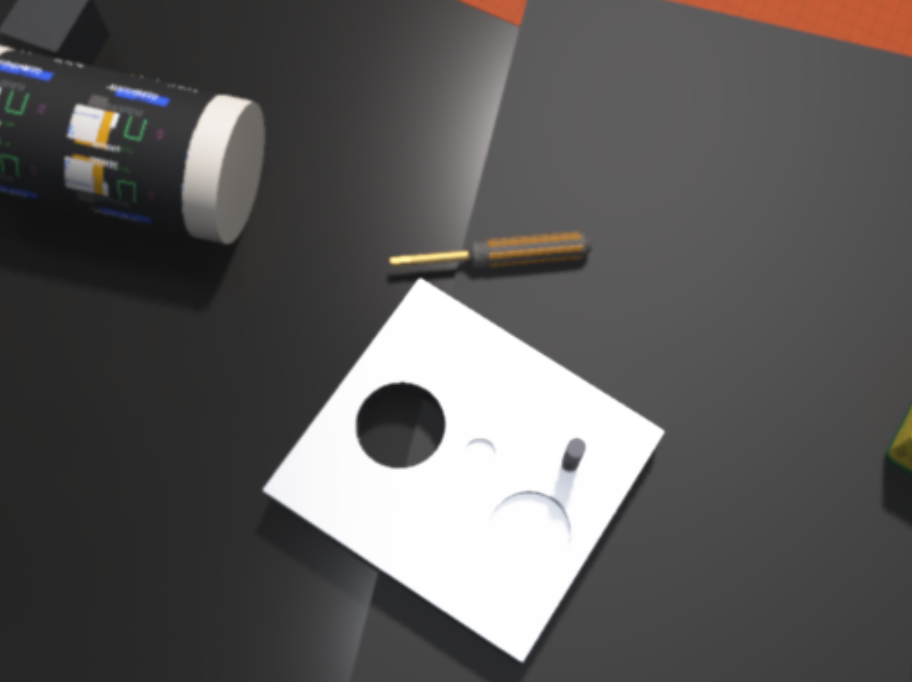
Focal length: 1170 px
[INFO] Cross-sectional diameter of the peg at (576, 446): 0.9 cm
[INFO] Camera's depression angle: 71°
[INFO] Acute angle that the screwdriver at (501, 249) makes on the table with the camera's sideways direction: 6°
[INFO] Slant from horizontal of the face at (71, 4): 1°
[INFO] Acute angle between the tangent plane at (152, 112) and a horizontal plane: 8°
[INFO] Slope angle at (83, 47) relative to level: 90°
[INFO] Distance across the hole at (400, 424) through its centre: 4.1 cm
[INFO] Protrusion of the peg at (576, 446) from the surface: 2.9 cm
